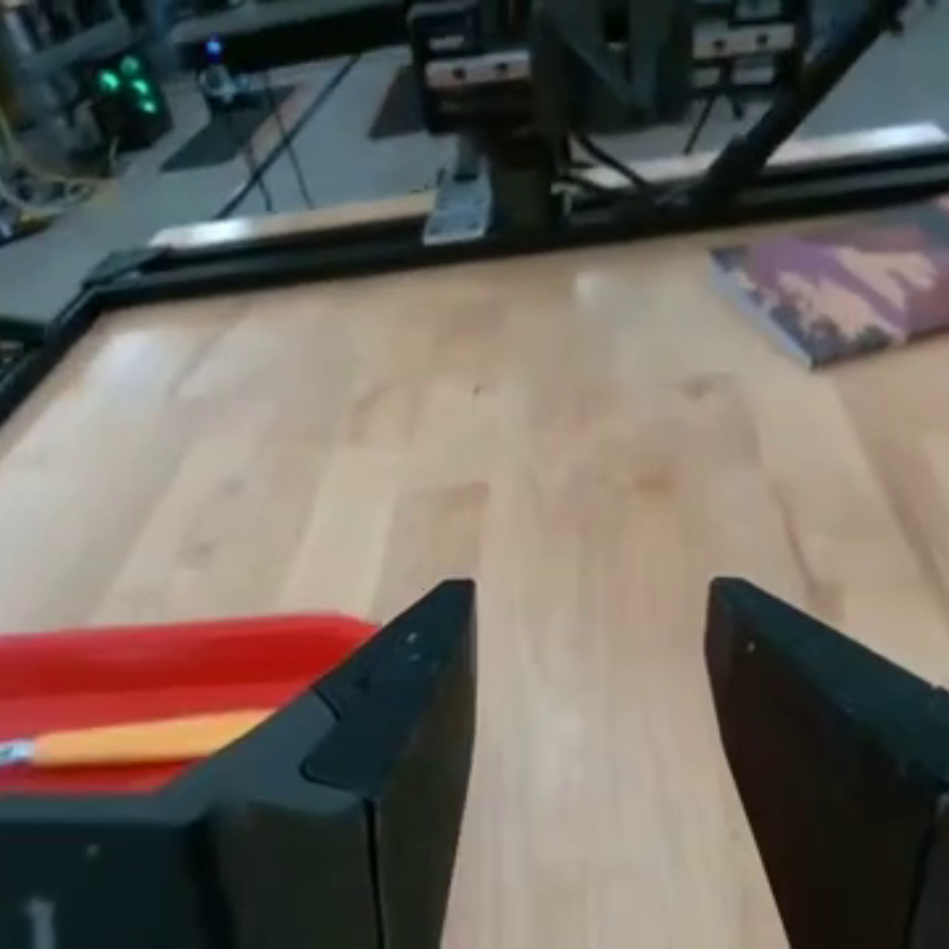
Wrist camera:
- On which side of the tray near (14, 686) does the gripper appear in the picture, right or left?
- Right.
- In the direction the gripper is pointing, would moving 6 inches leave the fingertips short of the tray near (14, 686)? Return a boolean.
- True
